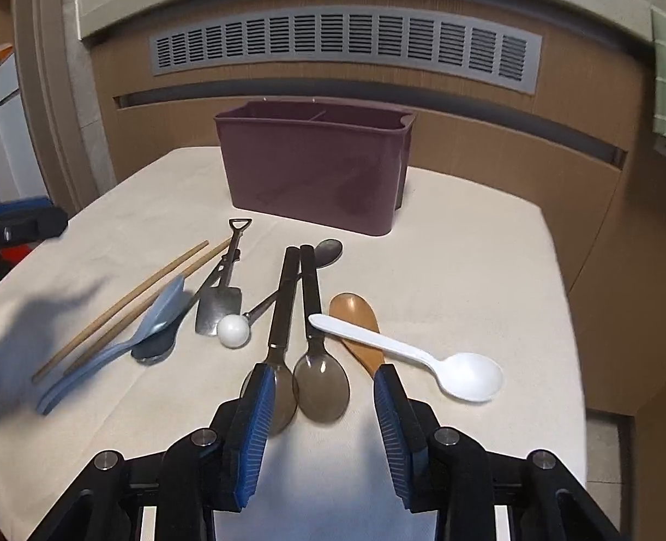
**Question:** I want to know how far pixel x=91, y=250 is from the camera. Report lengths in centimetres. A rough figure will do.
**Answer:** ~30 cm

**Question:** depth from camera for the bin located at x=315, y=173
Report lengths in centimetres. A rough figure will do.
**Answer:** ~30 cm

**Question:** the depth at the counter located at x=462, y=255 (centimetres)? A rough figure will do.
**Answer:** ~30 cm

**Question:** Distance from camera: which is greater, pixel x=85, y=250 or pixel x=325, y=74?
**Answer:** pixel x=325, y=74

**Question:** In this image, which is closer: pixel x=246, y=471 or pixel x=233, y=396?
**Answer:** pixel x=246, y=471

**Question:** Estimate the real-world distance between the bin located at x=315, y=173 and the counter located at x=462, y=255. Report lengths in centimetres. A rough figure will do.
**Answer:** ~15 cm

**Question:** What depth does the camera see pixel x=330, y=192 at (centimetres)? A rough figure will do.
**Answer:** ~30 cm

